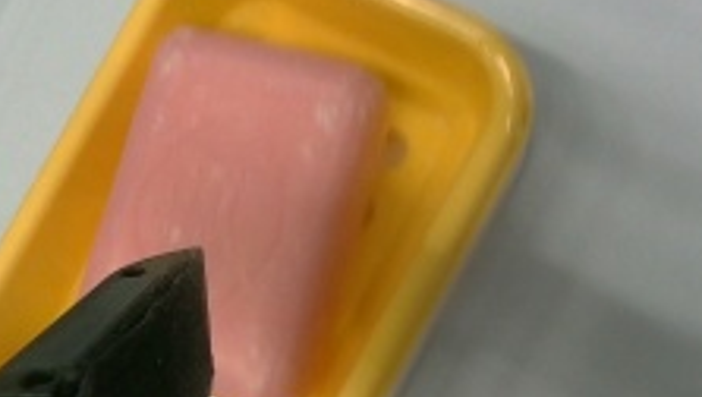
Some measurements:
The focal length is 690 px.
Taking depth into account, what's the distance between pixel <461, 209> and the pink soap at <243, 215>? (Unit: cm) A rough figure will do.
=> Around 4 centimeters.
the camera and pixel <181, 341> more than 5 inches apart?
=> No.
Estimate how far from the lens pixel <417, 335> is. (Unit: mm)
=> Around 140 millimeters.
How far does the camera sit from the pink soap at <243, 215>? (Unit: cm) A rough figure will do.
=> Around 14 centimeters.
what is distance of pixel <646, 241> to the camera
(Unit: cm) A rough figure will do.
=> Around 16 centimeters.
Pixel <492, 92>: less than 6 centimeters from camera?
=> No.
